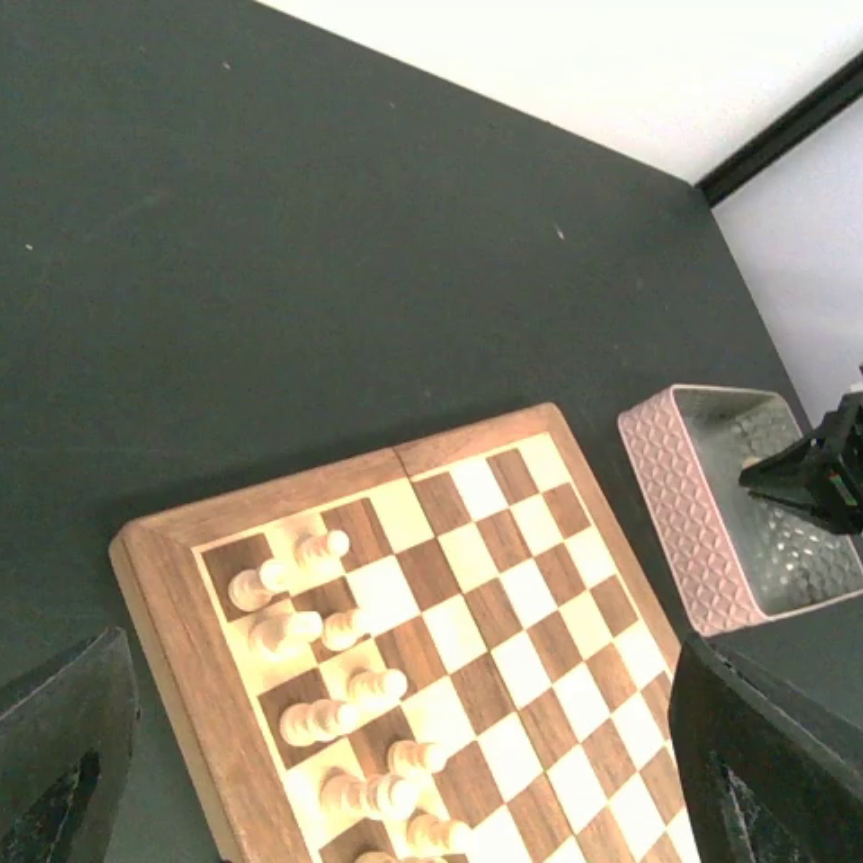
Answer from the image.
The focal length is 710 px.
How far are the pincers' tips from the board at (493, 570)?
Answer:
The board is located 27.8 cm from the end effector's fingertips.
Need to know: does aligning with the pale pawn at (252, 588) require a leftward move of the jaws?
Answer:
Yes
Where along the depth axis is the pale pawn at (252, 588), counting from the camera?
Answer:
The z-distance from the camera to the pale pawn at (252, 588) is 28.0 cm.
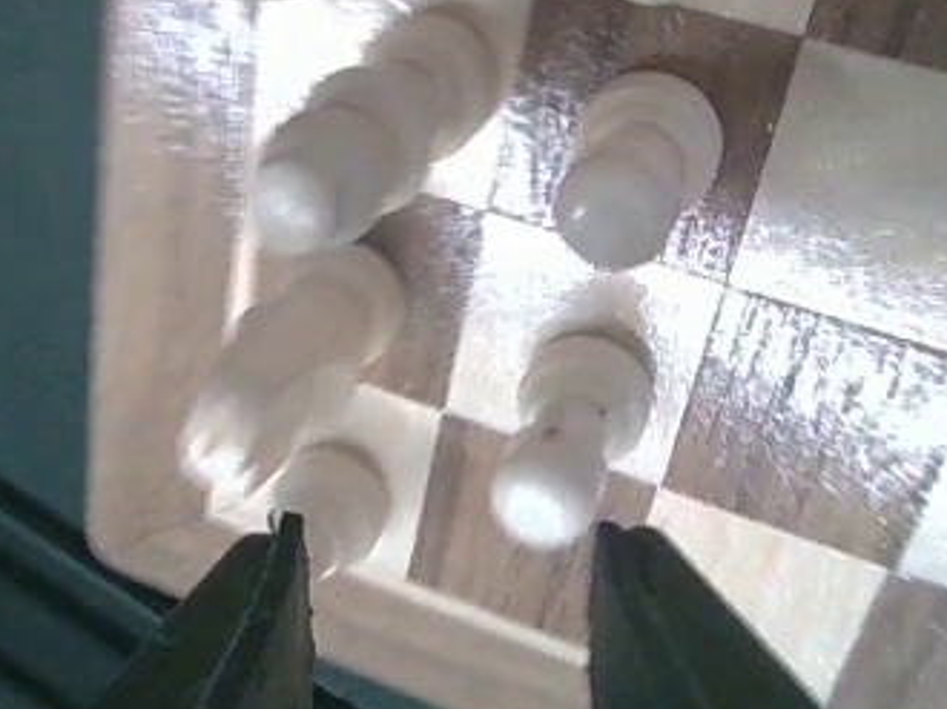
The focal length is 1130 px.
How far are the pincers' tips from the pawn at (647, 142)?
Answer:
The pawn at (647, 142) is located 4.6 cm from the end effector's fingertips.
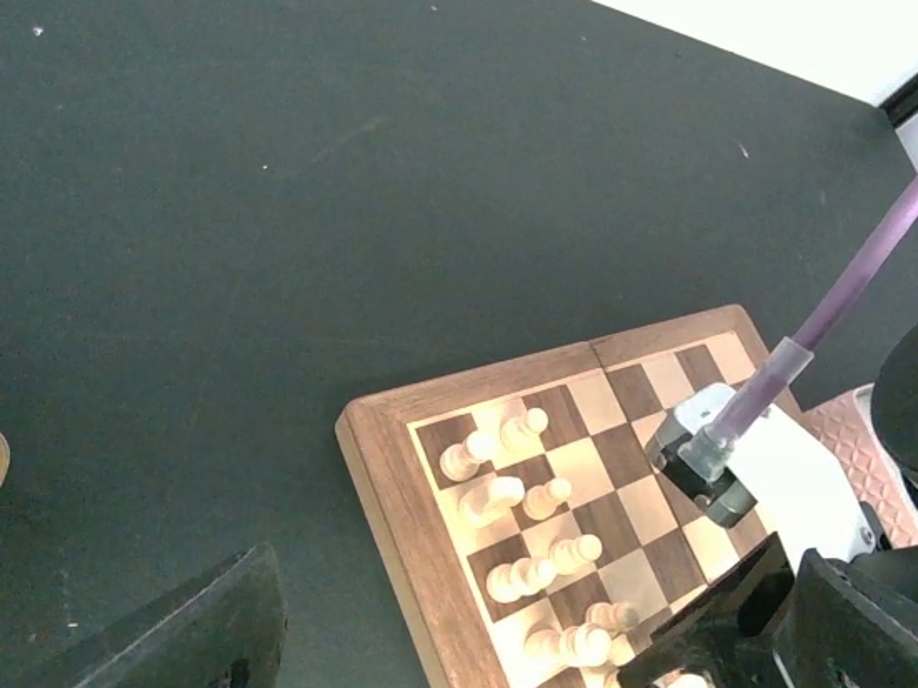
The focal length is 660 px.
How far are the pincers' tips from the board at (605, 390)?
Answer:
The board is located 26.7 cm from the end effector's fingertips.
